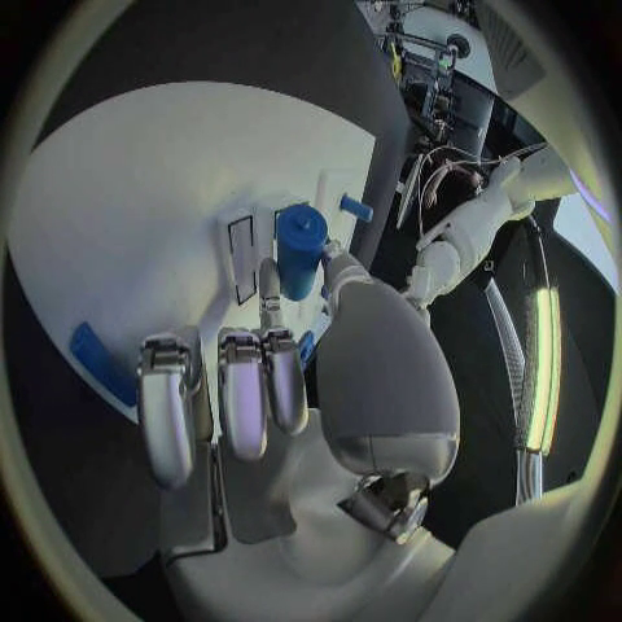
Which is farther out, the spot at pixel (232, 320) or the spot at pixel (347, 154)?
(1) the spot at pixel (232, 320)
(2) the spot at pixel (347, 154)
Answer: 2
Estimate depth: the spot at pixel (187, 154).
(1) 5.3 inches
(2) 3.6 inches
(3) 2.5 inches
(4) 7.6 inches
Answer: 3
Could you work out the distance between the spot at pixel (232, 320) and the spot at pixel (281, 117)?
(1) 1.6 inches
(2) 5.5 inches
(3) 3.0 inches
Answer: 2
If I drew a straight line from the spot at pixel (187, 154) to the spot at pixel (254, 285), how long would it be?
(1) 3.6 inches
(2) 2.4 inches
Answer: 1
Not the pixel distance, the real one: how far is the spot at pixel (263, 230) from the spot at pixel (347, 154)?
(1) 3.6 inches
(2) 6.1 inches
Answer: 2
